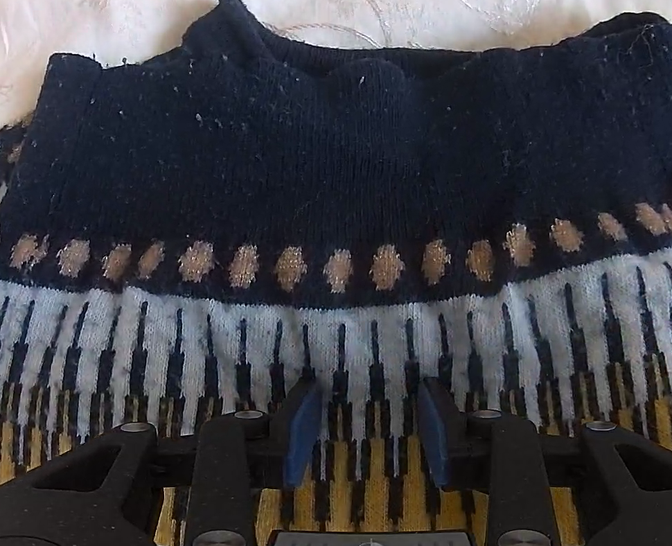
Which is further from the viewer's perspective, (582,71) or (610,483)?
(582,71)

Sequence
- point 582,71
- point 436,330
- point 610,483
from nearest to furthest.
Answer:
point 610,483 → point 436,330 → point 582,71

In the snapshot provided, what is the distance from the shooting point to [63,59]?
0.520 ft

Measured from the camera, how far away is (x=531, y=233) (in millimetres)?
139

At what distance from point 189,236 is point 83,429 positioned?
0.214 ft

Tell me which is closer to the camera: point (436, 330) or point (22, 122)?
point (436, 330)

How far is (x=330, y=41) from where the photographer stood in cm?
18.1

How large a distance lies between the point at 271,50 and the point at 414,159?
0.229ft

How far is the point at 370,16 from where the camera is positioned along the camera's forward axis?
0.182 m

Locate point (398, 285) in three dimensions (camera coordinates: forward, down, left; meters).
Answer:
(0.138, 0.003, -0.017)

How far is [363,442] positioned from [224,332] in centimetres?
4.7

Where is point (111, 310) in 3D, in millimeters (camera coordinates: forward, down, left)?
(141, 11, 66)

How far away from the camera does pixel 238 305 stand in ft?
0.455

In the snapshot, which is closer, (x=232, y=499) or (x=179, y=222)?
(x=232, y=499)

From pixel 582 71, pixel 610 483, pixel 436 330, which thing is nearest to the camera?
pixel 610 483

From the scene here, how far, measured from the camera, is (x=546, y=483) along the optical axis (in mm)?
72

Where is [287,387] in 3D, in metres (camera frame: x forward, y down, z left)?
(0.134, 0.030, 0.013)

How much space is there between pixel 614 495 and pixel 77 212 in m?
0.159

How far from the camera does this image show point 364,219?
145mm

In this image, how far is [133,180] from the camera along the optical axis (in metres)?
0.151

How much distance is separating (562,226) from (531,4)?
0.111m

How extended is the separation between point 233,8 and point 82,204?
0.286ft

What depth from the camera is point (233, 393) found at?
13.4cm
